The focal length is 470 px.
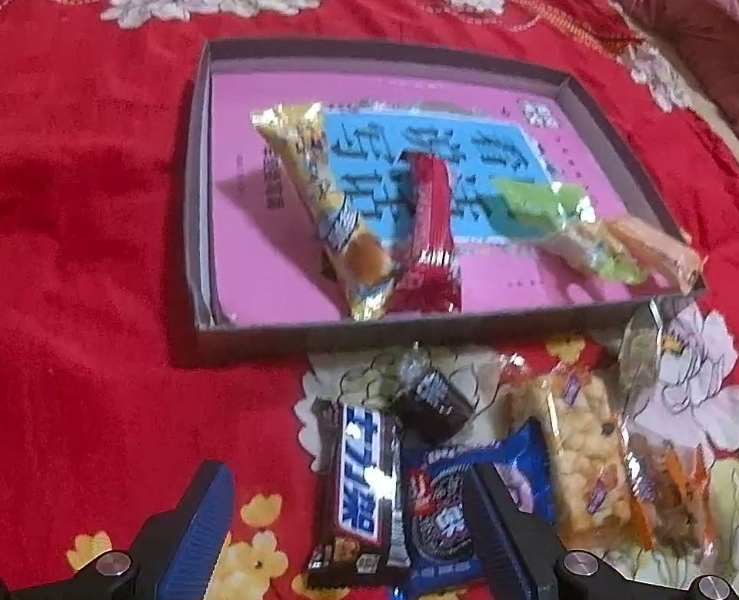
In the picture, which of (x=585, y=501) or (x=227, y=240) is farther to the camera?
(x=227, y=240)

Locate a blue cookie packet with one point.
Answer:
(453, 515)

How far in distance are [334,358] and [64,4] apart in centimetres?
41.9

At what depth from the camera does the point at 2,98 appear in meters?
0.239

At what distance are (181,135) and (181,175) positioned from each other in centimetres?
3.3

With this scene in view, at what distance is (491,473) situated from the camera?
0.104 m

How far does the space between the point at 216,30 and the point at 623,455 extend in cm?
39.9

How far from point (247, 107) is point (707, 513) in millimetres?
370

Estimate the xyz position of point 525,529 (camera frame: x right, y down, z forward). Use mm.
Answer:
(32, 45, 84)

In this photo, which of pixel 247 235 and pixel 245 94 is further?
pixel 245 94

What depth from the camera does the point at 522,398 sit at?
20.2cm

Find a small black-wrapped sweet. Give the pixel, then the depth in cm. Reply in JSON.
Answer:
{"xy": [431, 402], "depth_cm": 19.1}

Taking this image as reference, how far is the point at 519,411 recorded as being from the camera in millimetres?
202

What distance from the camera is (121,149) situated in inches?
9.01

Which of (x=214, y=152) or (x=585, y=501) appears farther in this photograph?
(x=214, y=152)

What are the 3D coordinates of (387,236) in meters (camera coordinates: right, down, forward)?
(0.009, -0.034, 0.249)

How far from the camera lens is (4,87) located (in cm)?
24.5

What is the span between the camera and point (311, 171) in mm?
209

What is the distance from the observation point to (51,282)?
7.67 inches
